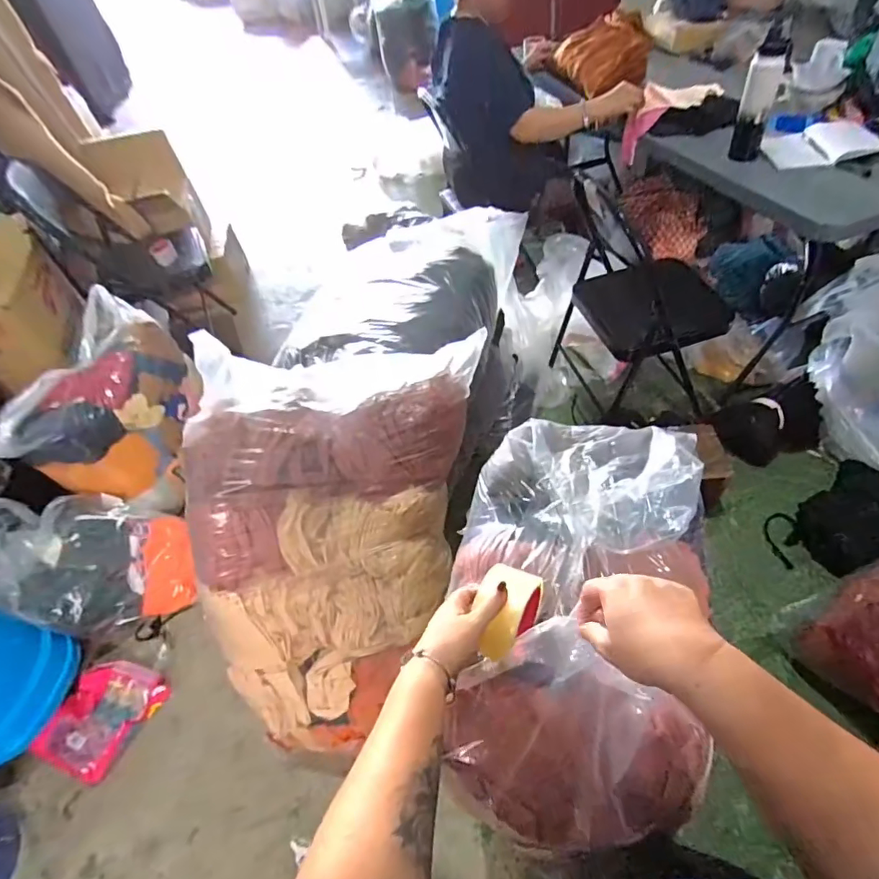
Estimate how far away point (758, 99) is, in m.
1.304
